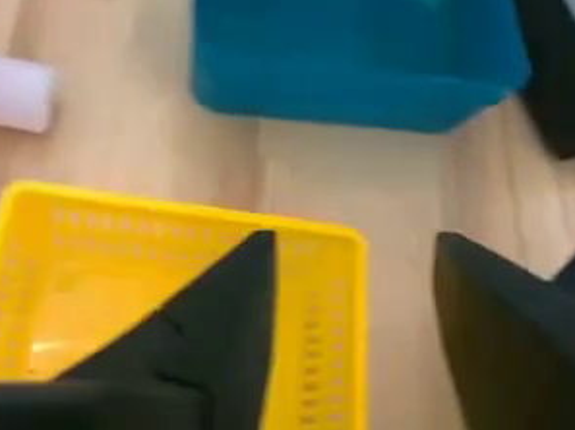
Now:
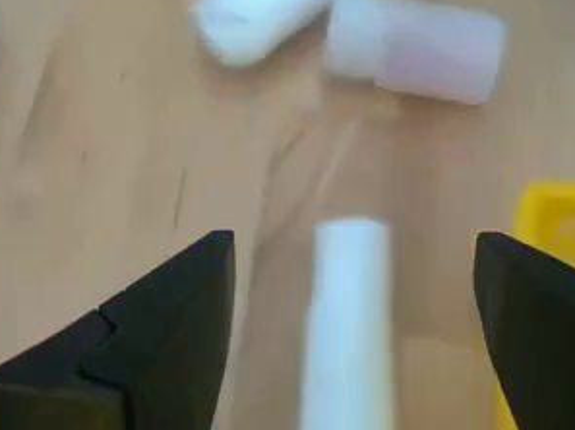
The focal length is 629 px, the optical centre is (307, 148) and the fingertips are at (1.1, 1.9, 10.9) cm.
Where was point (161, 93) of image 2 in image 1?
out of view
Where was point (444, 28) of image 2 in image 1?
[5, 75]
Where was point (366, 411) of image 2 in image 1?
out of view
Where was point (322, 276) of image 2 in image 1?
out of view
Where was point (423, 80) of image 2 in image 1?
out of view
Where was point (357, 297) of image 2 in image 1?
out of view
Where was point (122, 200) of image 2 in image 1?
out of view
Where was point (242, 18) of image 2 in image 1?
out of view
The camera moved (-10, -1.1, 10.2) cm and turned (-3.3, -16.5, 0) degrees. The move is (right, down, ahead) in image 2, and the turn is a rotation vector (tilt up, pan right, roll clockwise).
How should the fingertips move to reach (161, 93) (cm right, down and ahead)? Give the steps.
Match in image 1: out of view, so can't triangulate
Estimated depth ≈ 23.8 cm
Right of the camera = (x - centre x) · depth / focal length = (161 - 307) · 23.8 / 629 = -5.5 cm
Down from the camera = (y - centre y) · depth / focal length = (93 - 148) · 23.8 / 629 = -2.1 cm
From the fingertips = (right, down, depth) - fingertips = (-5.5, -2.1, 23.8) - (1.1, 1.9, 10.9) = (-6.6, -4.0, 12.9) cm
If I closed now, would that point be between the fingertips? no
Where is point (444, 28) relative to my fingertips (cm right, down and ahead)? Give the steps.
Match in image 1: (5, 75)
Lens distortion: small
Corrected for the turn = (5, 75) rotated by (3.3, 16.5, 0) degrees = (204, 46)
Shift in x = 204 - 444 = -240 px
Pixels from centre = 204 - 307 = -103 px
Depth = (focal length · move right - pixels from centre · move ahead) / shift = (629 · (-10) - (-103) · 10.2) / (-240) = (-6290 - (-1050.6)) / (-240) = -5239.4 / (-240) = 21.8 cm
Right of the camera = (x - centre x) · depth / focal length = (444 - 307) · 21.8 / 629 = 4.7 cm
Down from the camera = (y - centre y) · depth / focal length = (28 - 148) · 21.8 / 629 = -4.2 cm
From the fingertips = (right, down, depth) - fingertips = (4.7, -4.2, 21.8) - (1.1, 1.9, 10.9) = (3.6, -6.1, 10.9) cm
If I closed now, would that point be between the fingertips? no
